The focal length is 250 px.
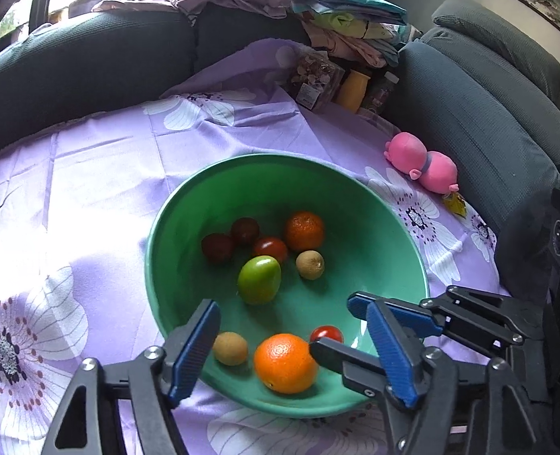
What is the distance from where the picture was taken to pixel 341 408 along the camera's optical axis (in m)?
0.097

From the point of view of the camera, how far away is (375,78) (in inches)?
21.43

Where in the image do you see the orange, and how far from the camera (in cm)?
(284, 362), 14.1 cm

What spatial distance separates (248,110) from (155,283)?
1.113 ft

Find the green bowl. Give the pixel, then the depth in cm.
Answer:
(255,170), 21.3 cm

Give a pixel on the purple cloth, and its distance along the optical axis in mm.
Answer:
[94, 177], 236 mm

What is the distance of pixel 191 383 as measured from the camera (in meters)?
0.074

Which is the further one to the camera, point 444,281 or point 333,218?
point 444,281

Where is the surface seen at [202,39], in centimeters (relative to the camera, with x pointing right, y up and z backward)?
(-16.7, 39.0, -38.4)

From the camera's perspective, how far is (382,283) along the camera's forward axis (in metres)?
0.210

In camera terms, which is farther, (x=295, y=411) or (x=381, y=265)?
(x=381, y=265)

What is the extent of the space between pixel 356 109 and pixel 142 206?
58.8 centimetres

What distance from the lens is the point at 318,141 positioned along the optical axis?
1.234 ft

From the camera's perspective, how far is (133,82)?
349mm

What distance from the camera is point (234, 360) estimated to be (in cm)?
15.4

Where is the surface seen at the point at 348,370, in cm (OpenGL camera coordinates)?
(3.0, -6.3, -9.3)

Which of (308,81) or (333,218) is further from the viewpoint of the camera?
(308,81)

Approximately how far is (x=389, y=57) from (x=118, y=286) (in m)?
0.770

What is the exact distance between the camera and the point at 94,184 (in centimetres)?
23.0

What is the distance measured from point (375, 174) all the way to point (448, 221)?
0.195 metres
